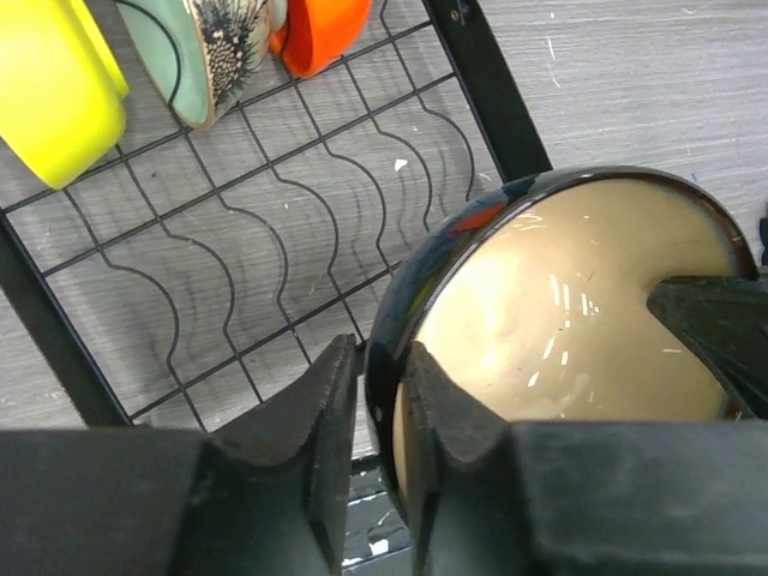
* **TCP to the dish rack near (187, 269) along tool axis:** 12.9 cm
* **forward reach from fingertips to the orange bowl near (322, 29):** 17.4 cm
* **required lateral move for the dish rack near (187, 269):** left
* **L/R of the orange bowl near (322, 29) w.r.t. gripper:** left
